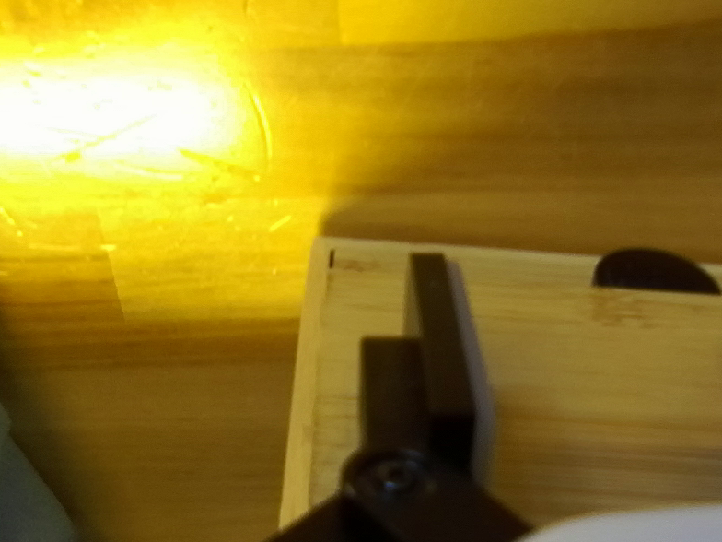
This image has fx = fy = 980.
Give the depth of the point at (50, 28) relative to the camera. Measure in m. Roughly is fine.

About 0.25 meters from the camera.

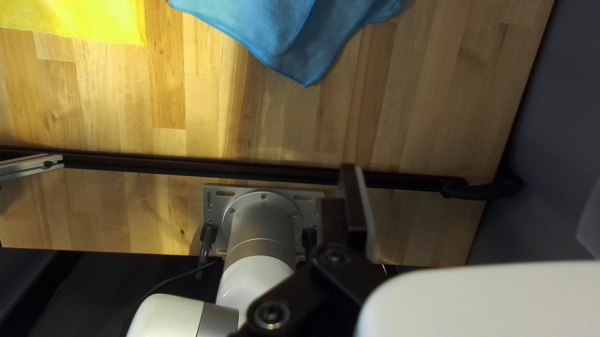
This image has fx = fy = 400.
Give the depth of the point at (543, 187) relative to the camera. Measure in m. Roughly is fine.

About 0.53 meters from the camera.

